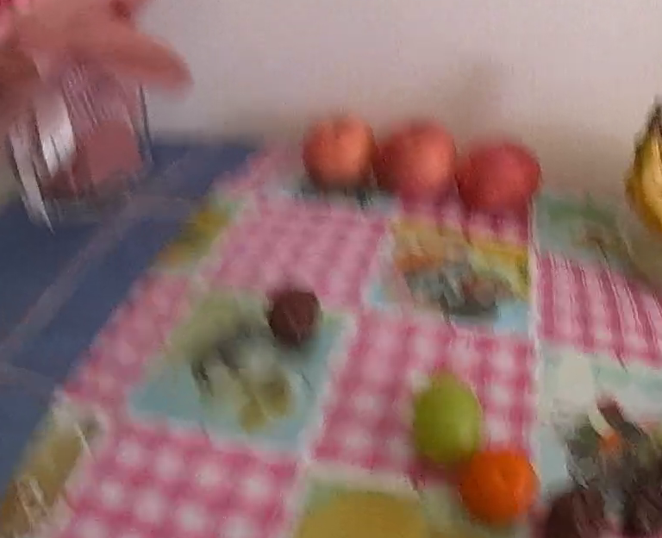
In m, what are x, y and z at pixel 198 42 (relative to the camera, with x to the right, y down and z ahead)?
(-0.153, -0.260, 0.548)

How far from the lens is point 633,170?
0.385 m

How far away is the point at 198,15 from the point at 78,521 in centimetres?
50.6

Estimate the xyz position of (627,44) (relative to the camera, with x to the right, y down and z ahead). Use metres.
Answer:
(0.261, -0.230, 0.413)

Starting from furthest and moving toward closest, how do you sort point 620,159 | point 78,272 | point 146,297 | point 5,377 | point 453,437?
1. point 620,159
2. point 78,272
3. point 146,297
4. point 5,377
5. point 453,437

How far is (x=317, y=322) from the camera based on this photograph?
32.0 centimetres

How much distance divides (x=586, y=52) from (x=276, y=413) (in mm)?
420

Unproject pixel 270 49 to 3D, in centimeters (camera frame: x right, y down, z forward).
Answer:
(-7.0, -23.6, 53.1)

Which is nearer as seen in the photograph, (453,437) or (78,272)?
(453,437)

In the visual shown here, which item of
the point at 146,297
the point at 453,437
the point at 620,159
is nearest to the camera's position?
the point at 453,437

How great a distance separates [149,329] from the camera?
342 mm

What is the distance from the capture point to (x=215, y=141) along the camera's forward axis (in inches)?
23.25

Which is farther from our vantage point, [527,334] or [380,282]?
[380,282]

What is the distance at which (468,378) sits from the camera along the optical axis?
303 millimetres

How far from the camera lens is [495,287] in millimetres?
367

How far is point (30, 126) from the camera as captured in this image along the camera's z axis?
0.369 m

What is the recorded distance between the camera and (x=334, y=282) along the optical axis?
372 mm

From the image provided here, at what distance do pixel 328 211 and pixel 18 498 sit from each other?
0.321 metres

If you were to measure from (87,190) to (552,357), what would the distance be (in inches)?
16.95

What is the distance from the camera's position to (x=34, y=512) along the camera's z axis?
23.3cm

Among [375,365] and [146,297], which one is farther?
[146,297]

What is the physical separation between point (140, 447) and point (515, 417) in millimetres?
214

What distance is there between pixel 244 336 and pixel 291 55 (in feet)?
1.092
